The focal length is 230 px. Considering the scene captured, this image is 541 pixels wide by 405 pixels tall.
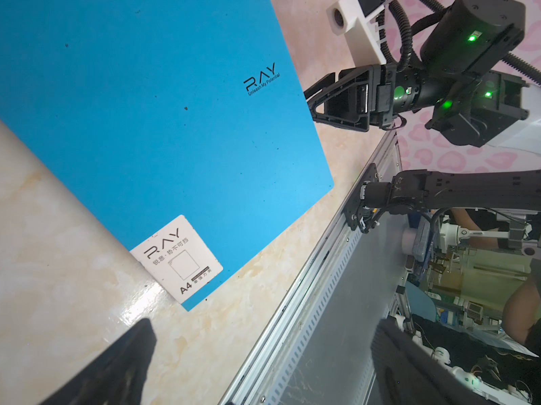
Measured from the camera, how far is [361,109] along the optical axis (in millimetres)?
266

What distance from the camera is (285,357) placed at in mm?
411

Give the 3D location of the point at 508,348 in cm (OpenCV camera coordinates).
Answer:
(107.1, 61.4, 105.8)

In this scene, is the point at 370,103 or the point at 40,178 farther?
the point at 370,103

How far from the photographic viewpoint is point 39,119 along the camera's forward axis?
0.155 metres

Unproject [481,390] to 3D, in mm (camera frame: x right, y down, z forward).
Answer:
(699, 581, 774)

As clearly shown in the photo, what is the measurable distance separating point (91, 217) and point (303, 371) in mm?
453

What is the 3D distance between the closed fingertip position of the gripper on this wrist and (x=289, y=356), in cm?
39.3

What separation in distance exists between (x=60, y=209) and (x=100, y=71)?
0.113 metres

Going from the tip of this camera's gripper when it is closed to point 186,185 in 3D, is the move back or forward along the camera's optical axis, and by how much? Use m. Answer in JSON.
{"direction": "forward", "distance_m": 0.121}

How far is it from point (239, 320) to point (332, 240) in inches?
10.57

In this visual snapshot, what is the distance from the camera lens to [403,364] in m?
0.076

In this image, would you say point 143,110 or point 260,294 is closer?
point 143,110

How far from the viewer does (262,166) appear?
0.249 m

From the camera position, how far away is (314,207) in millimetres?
463

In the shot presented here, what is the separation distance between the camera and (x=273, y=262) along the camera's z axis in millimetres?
382

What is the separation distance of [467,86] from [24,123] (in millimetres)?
429

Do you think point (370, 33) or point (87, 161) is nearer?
point (87, 161)

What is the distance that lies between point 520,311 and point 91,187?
4.504ft

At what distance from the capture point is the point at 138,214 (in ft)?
0.659

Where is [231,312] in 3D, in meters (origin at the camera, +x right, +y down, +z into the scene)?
(-0.056, 0.147, 0.325)

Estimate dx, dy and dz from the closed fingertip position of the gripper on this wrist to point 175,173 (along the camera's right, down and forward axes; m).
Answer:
(-0.084, -0.076, 0.113)

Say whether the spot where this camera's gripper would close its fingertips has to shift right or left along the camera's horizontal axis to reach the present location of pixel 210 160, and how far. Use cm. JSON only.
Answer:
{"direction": "left", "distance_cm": 5.5}

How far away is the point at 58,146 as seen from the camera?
6.43 inches

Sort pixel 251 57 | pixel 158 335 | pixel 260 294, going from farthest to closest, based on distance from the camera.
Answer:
pixel 260 294
pixel 158 335
pixel 251 57

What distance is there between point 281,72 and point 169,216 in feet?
0.576

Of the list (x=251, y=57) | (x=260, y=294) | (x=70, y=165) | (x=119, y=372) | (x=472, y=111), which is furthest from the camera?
(x=260, y=294)
